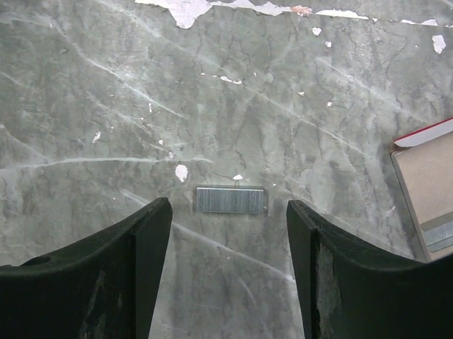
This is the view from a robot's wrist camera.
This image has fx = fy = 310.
Input: How far should I advance the hand so its fingertips are level with the box seen at <438, 155>? Answer in inches. Tell me briefly.
Output: 0.9 inches from the fingertips.
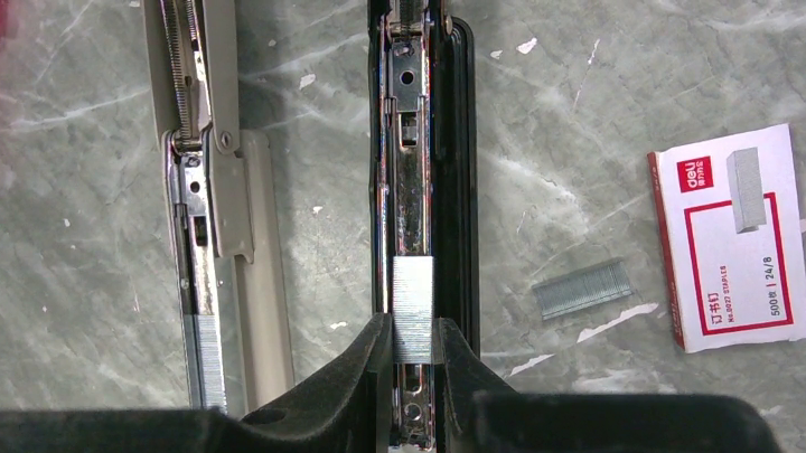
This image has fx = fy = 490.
Input: How far should I advance the hand so its fingertips are level with the box seen at <724, 178>? Answer in inches. Tell me briefly.
Output: 1.5 inches from the fingertips.
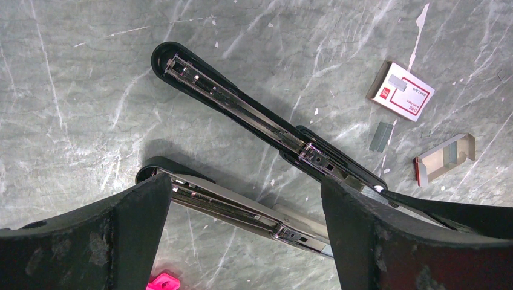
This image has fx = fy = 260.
Input: How far should I advance the hand so its fingertips are level with the box seen at <398, 90>? Answer in inches. Tell me briefly.
Output: 5.0 inches from the fingertips.
